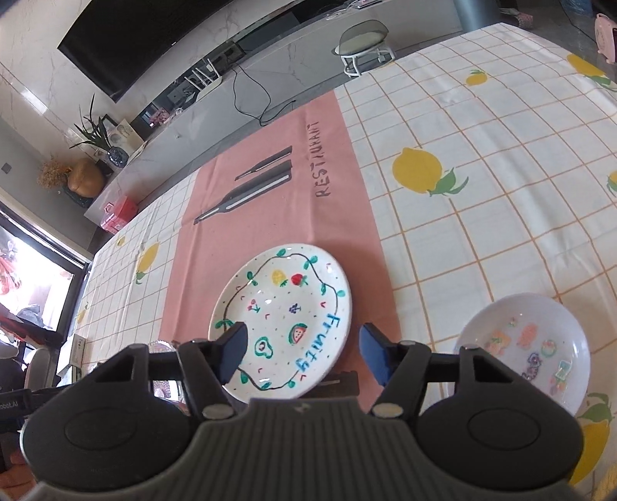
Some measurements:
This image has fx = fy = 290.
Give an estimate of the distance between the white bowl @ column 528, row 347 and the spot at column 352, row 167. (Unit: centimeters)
23.9 cm

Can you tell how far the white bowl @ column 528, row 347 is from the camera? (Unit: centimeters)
13.3 cm

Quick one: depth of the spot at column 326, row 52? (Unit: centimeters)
121.7 cm

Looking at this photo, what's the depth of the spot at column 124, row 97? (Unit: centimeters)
146.3 cm

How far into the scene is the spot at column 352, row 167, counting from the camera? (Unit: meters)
0.295 m

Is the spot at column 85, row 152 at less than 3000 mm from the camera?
Yep

